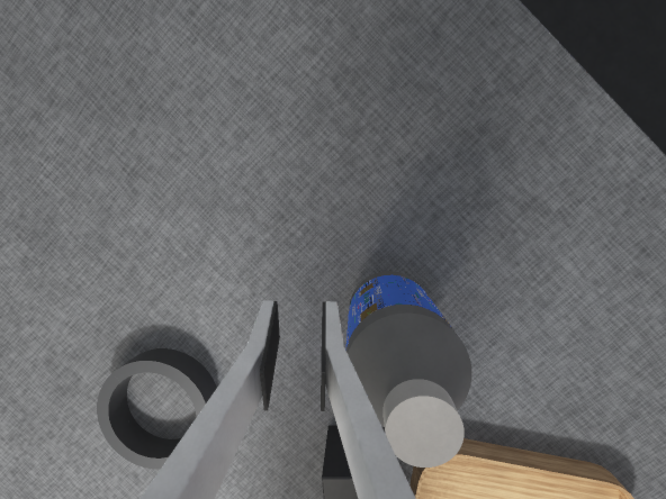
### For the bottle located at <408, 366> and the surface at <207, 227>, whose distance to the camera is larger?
surface at <207, 227>

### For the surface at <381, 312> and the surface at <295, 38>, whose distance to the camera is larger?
surface at <295, 38>

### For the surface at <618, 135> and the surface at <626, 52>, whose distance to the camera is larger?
surface at <626, 52>

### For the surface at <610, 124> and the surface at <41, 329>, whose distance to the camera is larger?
surface at <41, 329>

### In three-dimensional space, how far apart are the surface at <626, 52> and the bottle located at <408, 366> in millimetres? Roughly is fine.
1178

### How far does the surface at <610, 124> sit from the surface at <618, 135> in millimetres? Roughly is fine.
10

